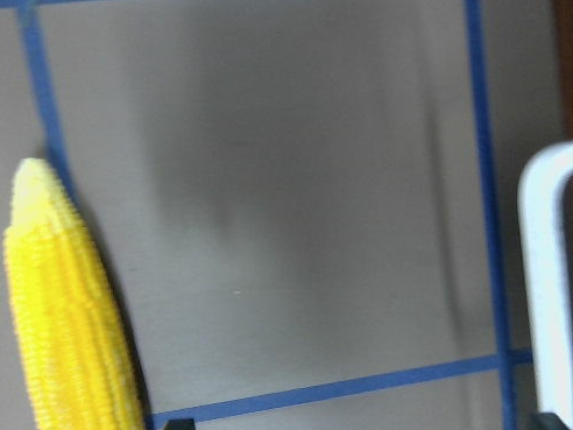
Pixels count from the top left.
Prompt: I need the actual distance from the spot at pixel (176, 93) to the spot at pixel (133, 406), not the on-screen one.
Response: 17.1 cm

Prompt: I need the actual distance from the spot at pixel (345, 201) to the spot at pixel (474, 267), not the on-screen one.
Response: 9.3 cm

Prompt: I need the actual distance from the spot at pixel (311, 156) to the spot at pixel (373, 77), not the on-screen one.
Response: 5.7 cm

